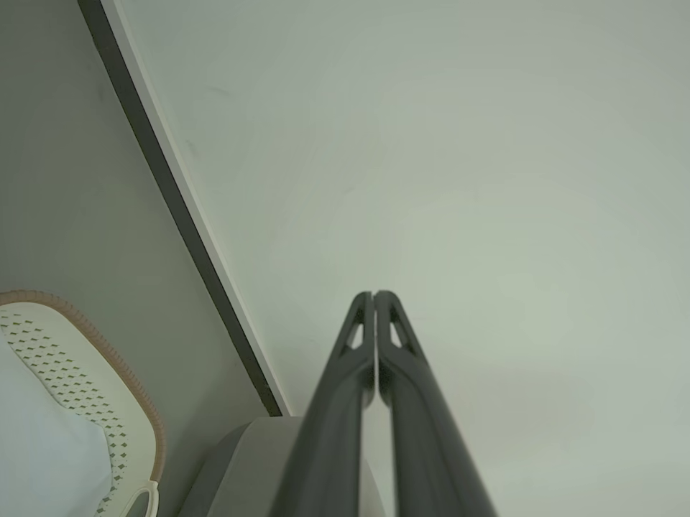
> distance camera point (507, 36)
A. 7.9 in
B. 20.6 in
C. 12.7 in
B. 20.6 in
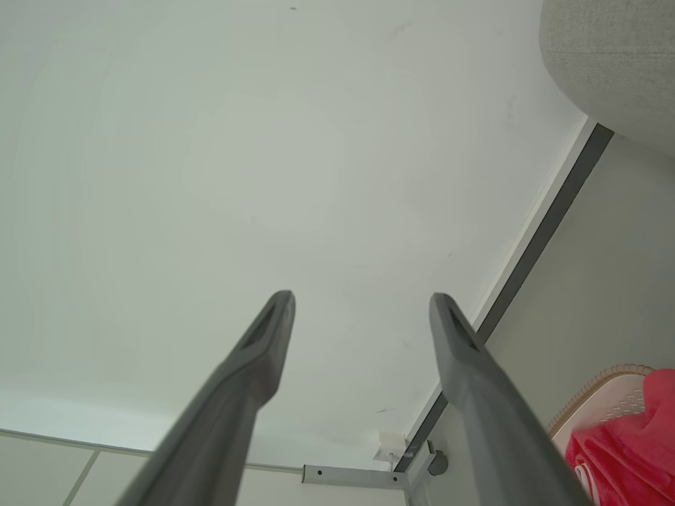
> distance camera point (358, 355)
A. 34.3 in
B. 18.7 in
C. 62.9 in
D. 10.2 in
A. 34.3 in
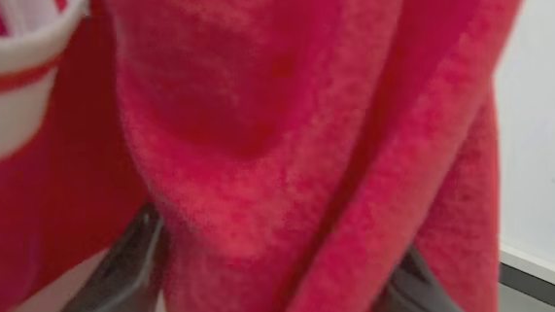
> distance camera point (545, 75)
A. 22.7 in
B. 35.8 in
A. 22.7 in
